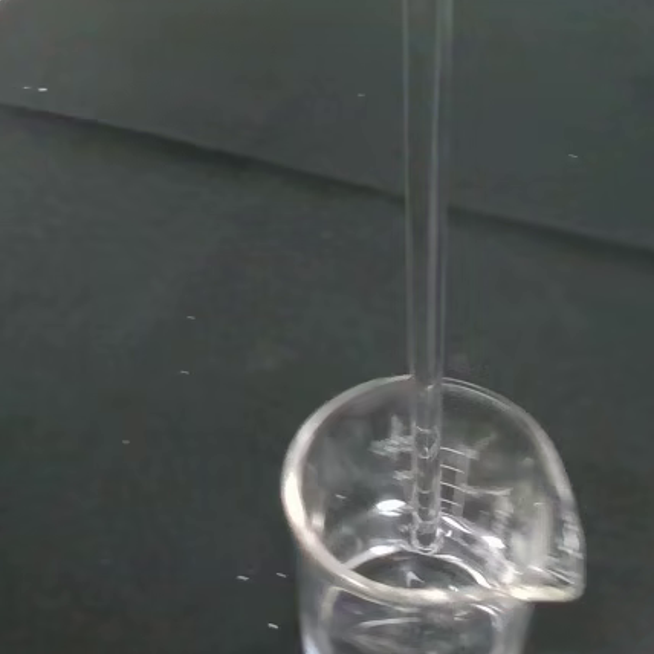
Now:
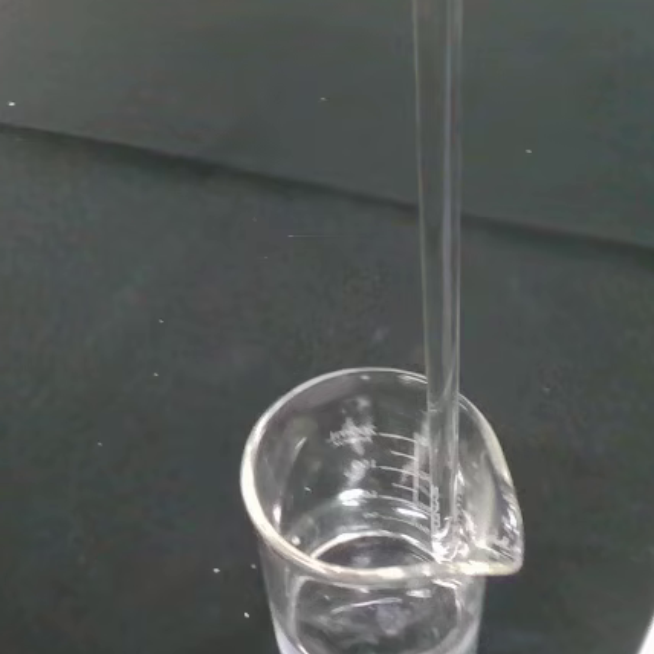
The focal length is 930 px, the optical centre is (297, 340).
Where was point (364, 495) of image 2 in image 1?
[403, 507]
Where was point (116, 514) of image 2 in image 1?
[141, 514]
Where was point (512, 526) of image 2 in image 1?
[573, 548]
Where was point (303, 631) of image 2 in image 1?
[338, 649]
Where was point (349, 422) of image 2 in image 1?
[393, 431]
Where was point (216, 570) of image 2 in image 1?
[243, 578]
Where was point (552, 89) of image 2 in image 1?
[596, 93]
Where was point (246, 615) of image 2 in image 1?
[273, 625]
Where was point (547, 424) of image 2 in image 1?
[589, 438]
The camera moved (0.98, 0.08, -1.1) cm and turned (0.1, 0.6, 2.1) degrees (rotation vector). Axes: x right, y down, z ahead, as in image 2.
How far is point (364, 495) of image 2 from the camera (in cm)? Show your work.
Same point in image 1: (403, 507)
Lens distortion: small
With the camera's turn undone = (403, 507) rotated by (-0.1, -0.6, -2.1) degrees = (399, 505)
Parallax in x = 399 − 364 = 35 px
Pixels from centre = 399 − 297 = 102 px
Depth = (focal length × move right − pixels from centre × move ahead) ÷ parallax = (930 × 0.98 − 102 × (-1.1)) ÷ 35 = (911.4 − (-112.2)) ÷ 35 = 1023.6 ÷ 35 = 29.2 cm
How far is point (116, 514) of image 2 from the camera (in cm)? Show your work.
Same point in image 1: (141, 514)
Lens distortion: small
With the camera's turn undone = (141, 514) rotated by (-0.1, -0.6, -2.1) degrees = (137, 522)
Parallax in x = 137 − 116 = 21 px
Pixels from centre = 137 − 297 = -160 px
Depth = (focal length × move right − pixels from centre × move ahead) ÷ parallax = (930 × 0.98 − (-160) × (-1.1)) ÷ 21 = (911.4 − 176) ÷ 21 = 735.4 ÷ 21 = 35.0 cm
